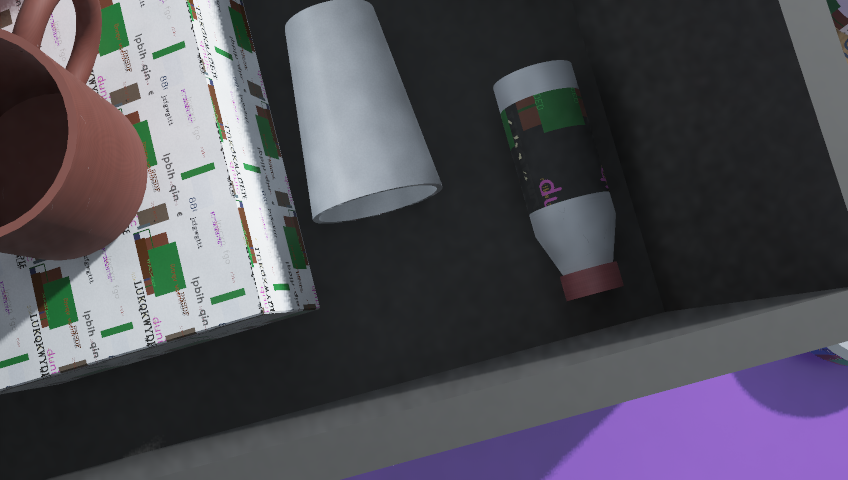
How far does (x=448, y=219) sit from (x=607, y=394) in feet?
0.77

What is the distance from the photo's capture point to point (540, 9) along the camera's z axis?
0.49 m

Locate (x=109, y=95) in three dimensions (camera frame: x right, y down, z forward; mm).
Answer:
(-141, -65, 389)

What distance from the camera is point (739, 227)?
1.103ft

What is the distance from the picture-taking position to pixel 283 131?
0.48m

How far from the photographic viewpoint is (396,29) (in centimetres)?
48.5

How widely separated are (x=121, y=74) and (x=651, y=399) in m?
0.31

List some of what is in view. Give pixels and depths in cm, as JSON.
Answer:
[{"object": "cup", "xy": [354, 116], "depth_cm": 41.4}]

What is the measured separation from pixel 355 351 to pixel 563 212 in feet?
0.43

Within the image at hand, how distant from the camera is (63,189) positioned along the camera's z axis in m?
0.30

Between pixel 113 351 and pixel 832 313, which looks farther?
pixel 113 351

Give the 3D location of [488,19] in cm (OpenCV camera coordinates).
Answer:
(3.6, -12.3, 48.6)

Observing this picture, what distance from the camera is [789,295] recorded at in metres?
0.30

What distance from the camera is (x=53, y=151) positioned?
377 mm

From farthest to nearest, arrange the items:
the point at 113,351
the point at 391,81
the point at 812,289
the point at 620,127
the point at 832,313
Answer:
the point at 620,127, the point at 391,81, the point at 113,351, the point at 812,289, the point at 832,313

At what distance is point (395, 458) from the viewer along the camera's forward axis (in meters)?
0.24

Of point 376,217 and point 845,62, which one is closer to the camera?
point 845,62

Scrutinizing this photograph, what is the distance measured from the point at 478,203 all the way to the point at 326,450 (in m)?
0.25
